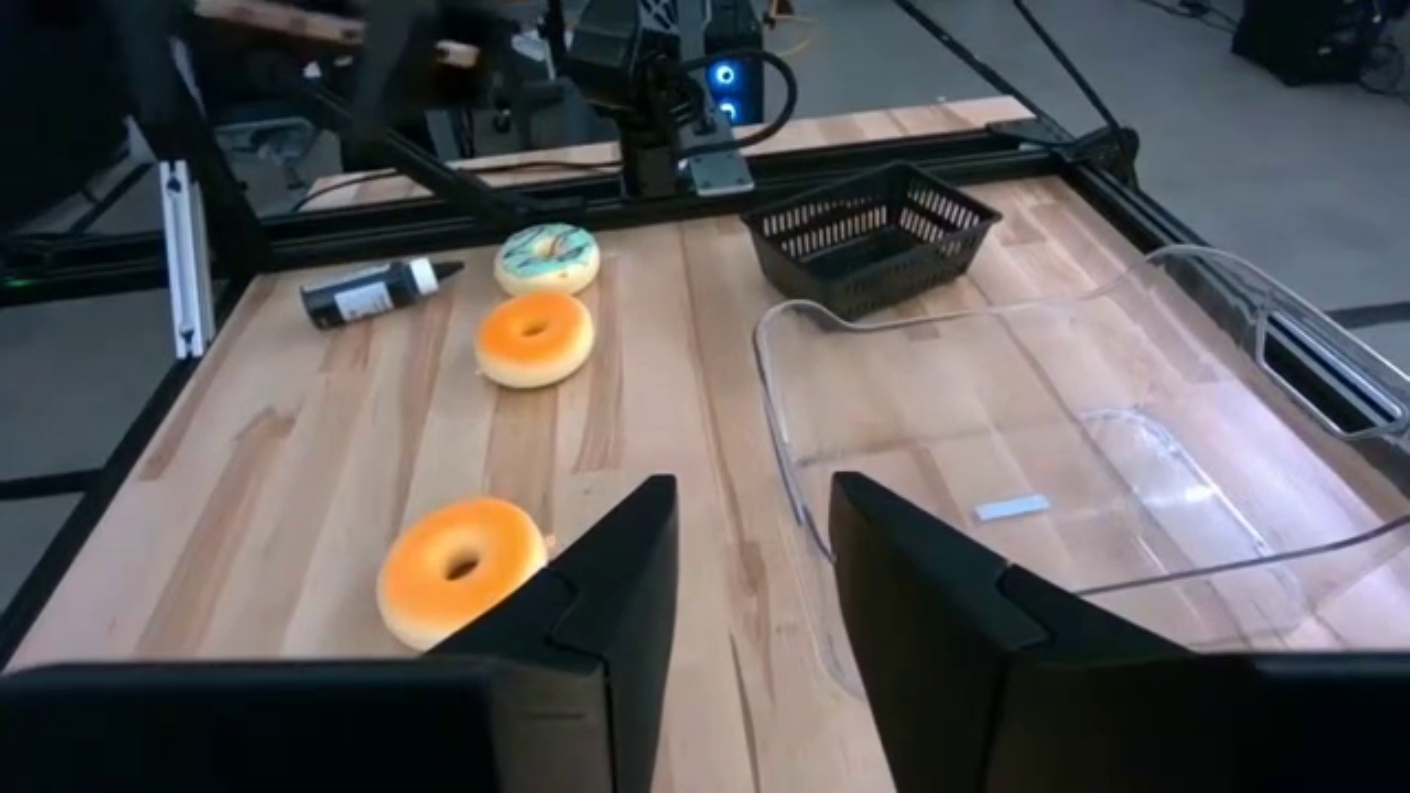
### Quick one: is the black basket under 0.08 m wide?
no

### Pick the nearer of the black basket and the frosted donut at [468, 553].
the frosted donut

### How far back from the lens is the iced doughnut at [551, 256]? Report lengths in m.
approximately 0.554 m

